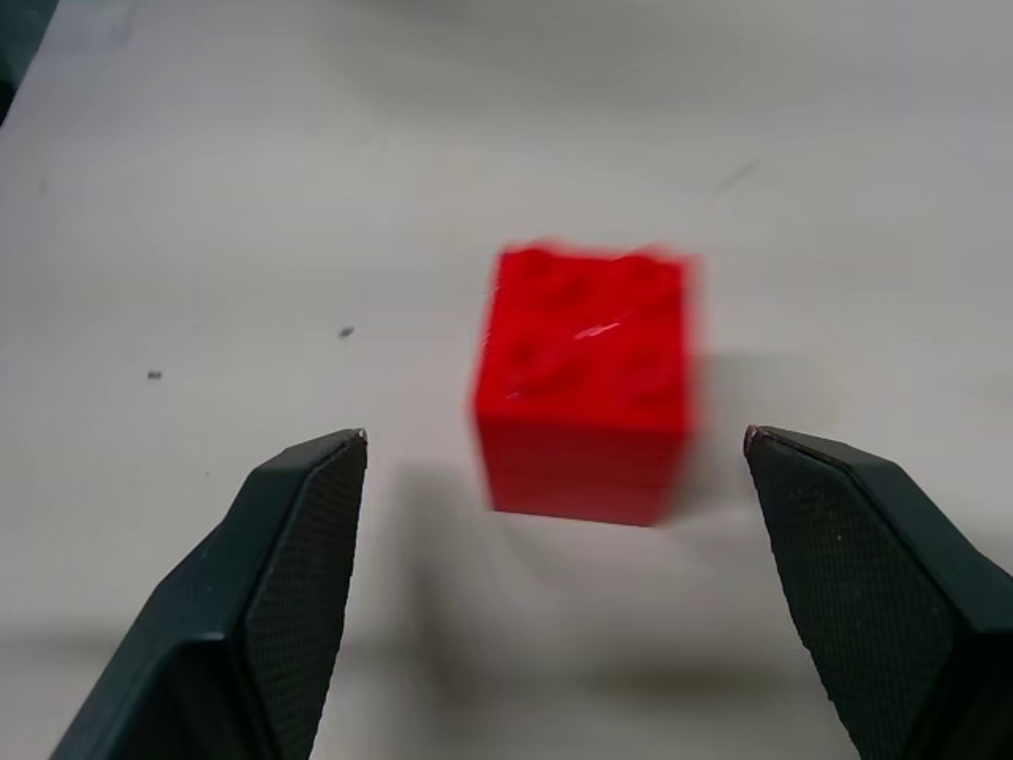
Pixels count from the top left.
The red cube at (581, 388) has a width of 2.7 cm.
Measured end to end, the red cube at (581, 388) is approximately 4.2 cm.
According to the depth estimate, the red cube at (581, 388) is 8.4 cm from the camera.
